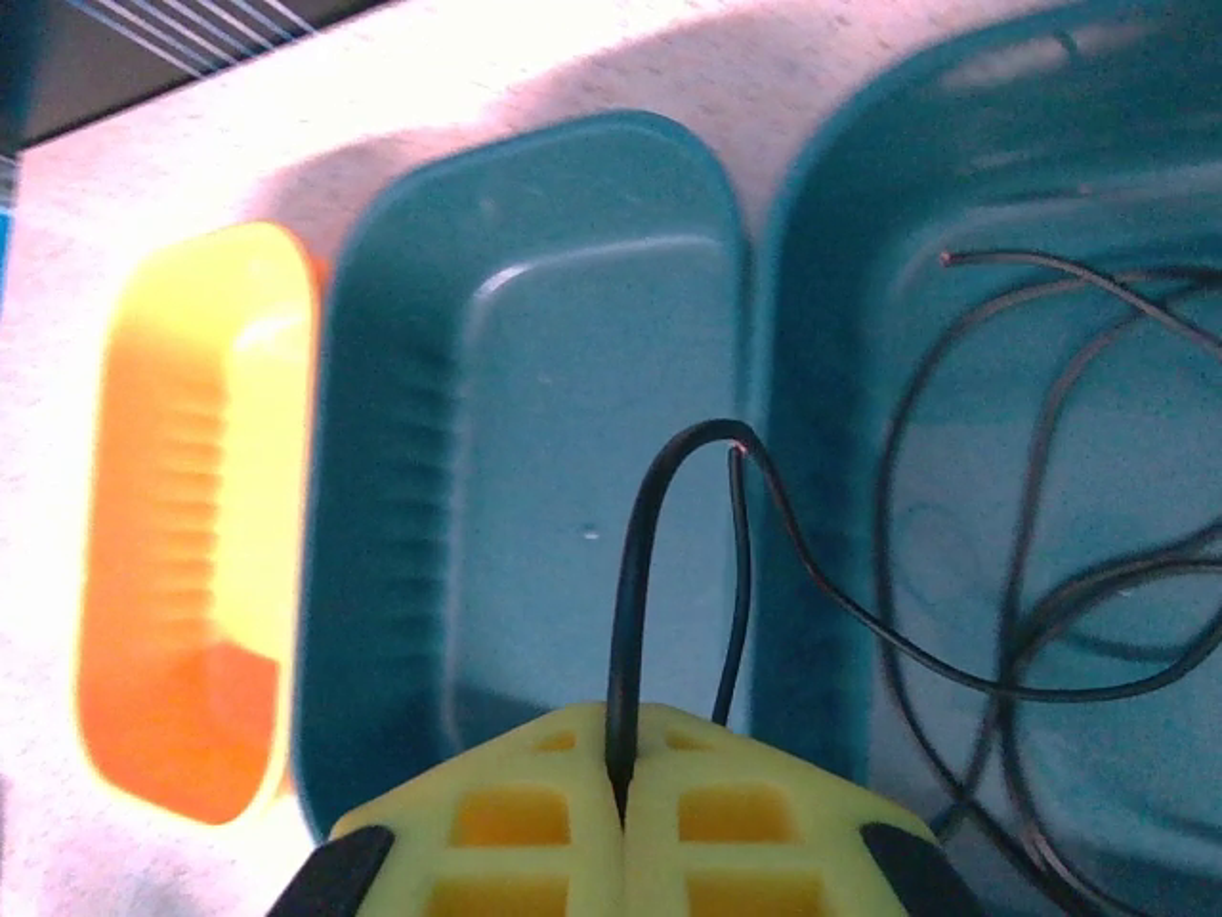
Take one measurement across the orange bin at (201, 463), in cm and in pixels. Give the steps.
Real size ≈ 24.3 cm
Edges: (176, 812), (214, 233)
Apparent size = √((214 - 176)² + (812 - 233)²) = 580 px
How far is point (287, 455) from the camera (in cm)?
37.5
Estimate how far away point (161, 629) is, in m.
0.374
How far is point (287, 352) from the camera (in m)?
0.382
